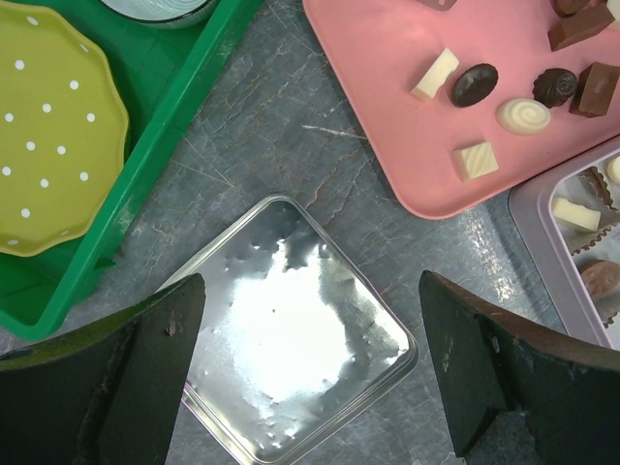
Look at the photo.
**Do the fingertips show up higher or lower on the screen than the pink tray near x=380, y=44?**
Lower

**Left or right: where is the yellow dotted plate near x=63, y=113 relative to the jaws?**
Left

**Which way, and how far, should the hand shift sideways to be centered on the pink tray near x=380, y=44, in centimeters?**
Right: 5.3 centimeters

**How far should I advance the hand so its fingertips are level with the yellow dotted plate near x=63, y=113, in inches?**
7.4 inches

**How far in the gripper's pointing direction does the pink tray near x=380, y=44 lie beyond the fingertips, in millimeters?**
221 millimeters

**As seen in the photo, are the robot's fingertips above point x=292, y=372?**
Yes

